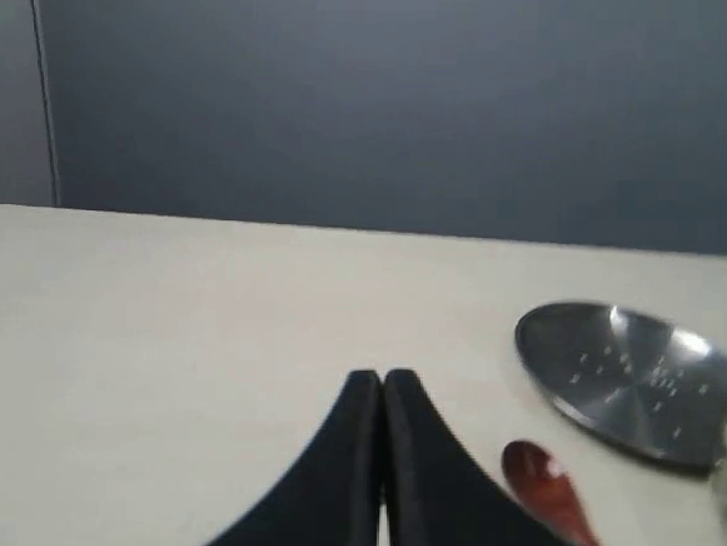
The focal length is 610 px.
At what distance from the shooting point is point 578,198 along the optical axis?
37.65 inches

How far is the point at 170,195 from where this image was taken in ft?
2.976

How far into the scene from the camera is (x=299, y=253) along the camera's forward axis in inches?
25.35

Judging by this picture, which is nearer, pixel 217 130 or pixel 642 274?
pixel 642 274

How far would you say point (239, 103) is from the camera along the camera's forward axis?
0.850m

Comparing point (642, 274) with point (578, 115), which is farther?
point (578, 115)

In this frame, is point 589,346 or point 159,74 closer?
point 589,346

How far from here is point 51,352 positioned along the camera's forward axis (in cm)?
45.2

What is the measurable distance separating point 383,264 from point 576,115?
1.450ft

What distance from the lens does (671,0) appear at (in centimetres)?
81.6

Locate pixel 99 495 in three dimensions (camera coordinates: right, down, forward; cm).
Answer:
(-14.4, 12.1, 34.7)

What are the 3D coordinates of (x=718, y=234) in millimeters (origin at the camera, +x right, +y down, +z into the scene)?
(585, -63, 1011)

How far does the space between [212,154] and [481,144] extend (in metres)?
0.391

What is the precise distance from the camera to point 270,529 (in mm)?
68

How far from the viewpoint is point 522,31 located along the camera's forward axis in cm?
83.1

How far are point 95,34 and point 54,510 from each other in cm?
66.4

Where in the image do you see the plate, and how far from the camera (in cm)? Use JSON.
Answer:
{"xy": [633, 378], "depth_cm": 50.8}

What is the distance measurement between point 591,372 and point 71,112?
0.737m
